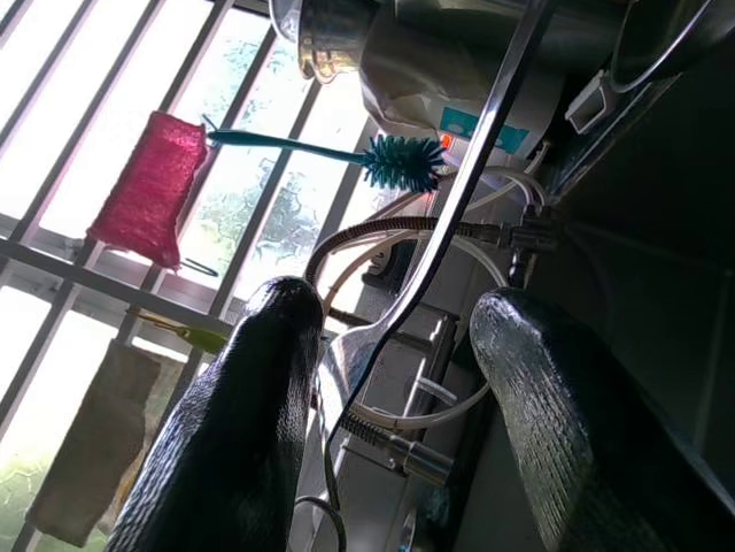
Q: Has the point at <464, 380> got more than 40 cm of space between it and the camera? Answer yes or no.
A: yes
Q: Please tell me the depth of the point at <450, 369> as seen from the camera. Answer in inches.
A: Close to 21.9 in.
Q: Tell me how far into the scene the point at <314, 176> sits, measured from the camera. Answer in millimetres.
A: The point at <314, 176> sits about 697 mm away.
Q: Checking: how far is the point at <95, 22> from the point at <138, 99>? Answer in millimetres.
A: Close to 176 mm.
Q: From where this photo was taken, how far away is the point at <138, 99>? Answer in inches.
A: Roughly 28.9 in from the viewpoint.
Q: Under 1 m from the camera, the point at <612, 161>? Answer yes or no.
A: yes
